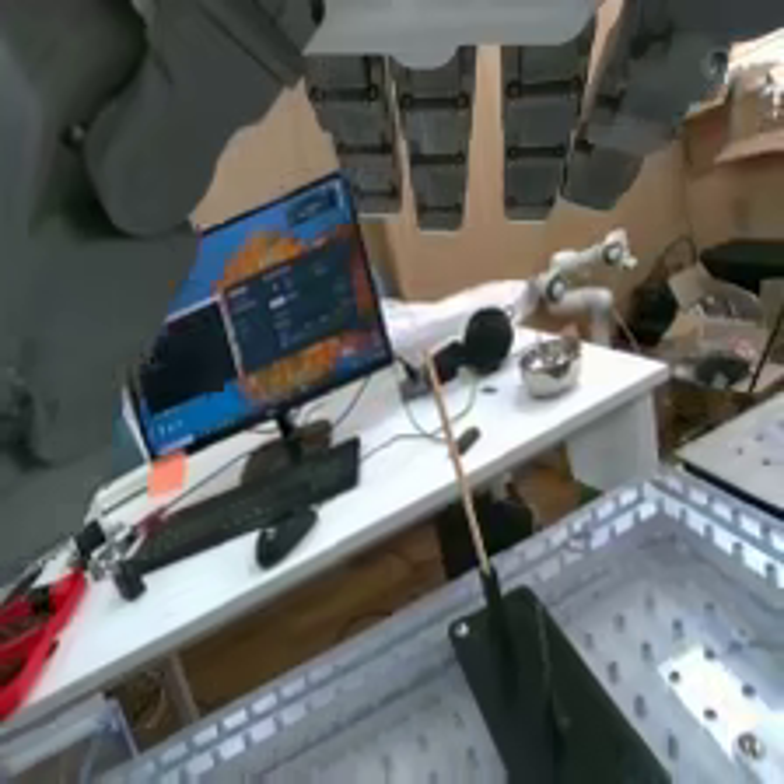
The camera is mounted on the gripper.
Give me the longest visible dimension of the monitor. (Unit: mm) Just the number.

505

